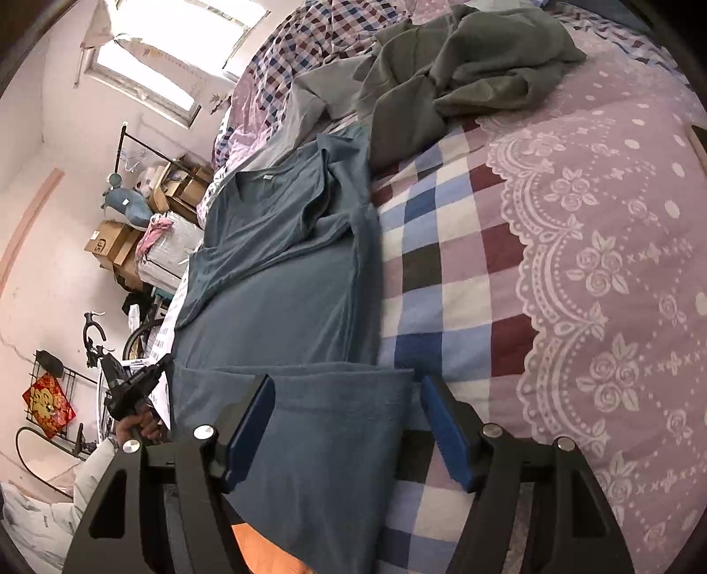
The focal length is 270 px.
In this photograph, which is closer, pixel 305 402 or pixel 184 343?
pixel 305 402

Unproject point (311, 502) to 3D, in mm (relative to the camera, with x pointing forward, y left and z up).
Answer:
(118, 20, -105)

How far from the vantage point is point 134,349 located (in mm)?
1388

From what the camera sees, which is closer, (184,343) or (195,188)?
(184,343)

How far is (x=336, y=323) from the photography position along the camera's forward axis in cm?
16.6

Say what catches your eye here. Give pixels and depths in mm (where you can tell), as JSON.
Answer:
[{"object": "T-shirt", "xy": [286, 287], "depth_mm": 227}, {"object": "crumpled grey-green garment", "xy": [463, 66]}]

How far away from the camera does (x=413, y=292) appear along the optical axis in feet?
0.457

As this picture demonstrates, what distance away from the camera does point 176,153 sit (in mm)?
1409

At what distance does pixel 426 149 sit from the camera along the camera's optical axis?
208 mm

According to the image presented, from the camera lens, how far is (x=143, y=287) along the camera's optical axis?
5.150ft

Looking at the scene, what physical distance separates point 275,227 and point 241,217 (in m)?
0.213

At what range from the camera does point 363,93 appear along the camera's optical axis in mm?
268

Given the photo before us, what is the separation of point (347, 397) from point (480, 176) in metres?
0.144

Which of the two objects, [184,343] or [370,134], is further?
[184,343]

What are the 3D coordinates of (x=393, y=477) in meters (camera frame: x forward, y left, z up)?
(0.101, -0.020, -0.075)

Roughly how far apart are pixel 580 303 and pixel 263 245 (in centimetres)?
30.0

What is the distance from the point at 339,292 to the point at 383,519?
136mm

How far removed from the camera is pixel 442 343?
11.5 cm
